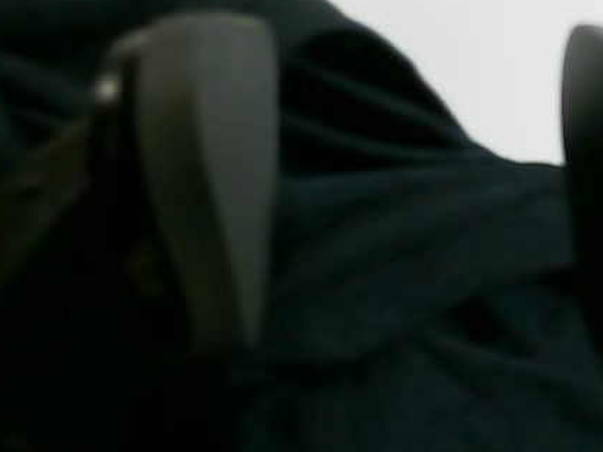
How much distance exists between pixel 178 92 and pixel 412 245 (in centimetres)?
8.7

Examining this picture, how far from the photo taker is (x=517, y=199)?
0.16 m

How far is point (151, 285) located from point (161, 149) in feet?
0.06

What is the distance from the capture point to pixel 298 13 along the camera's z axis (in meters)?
0.15

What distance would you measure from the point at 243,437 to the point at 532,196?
0.251 feet

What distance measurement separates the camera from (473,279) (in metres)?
0.16

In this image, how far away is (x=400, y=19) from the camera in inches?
7.49

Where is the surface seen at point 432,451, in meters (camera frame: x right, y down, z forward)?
(0.027, 0.045, 0.159)

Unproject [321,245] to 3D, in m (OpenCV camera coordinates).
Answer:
(0.005, 0.004, 0.159)

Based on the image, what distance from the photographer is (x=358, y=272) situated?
0.16 metres

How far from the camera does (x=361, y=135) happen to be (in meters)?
0.15

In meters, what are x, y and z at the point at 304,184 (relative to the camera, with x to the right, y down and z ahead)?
(0.001, -0.009, 0.163)

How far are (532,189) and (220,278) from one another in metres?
0.09

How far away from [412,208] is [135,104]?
87 mm

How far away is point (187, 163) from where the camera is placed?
85 mm

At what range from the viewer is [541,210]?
164 millimetres

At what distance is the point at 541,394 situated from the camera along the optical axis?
0.531 feet
